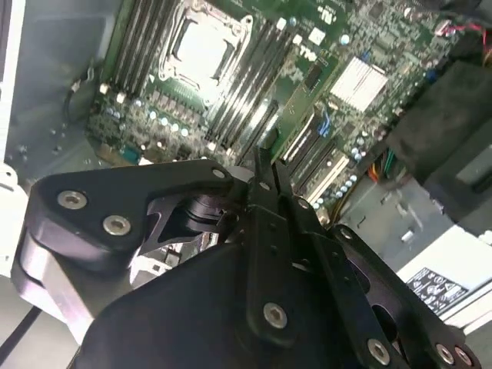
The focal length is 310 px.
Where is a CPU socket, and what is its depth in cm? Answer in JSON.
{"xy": [207, 41], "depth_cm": 30.7}
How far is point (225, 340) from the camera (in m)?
0.063
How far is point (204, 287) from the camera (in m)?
0.073
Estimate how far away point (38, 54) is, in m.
0.226
